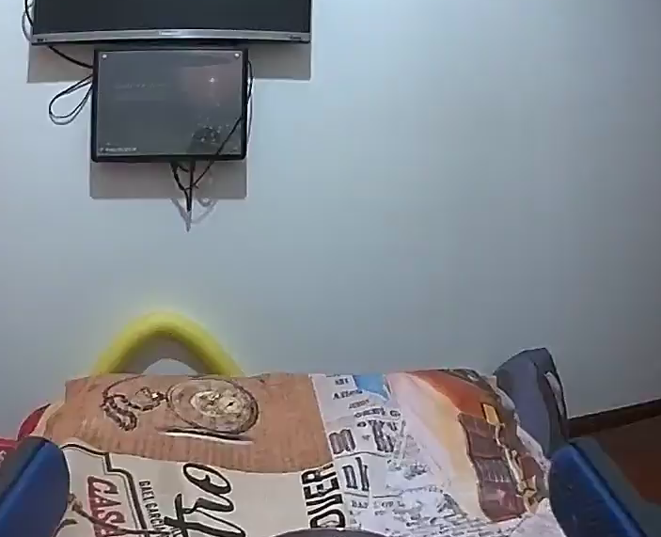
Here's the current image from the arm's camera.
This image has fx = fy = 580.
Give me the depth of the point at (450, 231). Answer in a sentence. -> The distance from the camera to the point at (450, 231) is 169 cm.
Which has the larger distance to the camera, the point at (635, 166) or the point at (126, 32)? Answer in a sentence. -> Out of the point at (635, 166) and the point at (126, 32), the one further from the camera is the point at (635, 166).
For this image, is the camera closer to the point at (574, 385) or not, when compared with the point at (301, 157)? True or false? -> False.
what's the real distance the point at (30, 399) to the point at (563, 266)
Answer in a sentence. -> Between the point at (30, 399) and the point at (563, 266), the distance is 170 cm.
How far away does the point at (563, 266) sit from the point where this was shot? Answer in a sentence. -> The depth of the point at (563, 266) is 182 cm.
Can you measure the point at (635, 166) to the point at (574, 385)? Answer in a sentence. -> The point at (635, 166) and the point at (574, 385) sit about 81 cm from each other.
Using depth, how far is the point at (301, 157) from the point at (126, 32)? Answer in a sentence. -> Measured in 3D, the distance from the point at (301, 157) to the point at (126, 32) is 57 cm.
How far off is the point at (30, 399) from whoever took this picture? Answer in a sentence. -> From where the picture was taken, the point at (30, 399) is about 144 cm away.
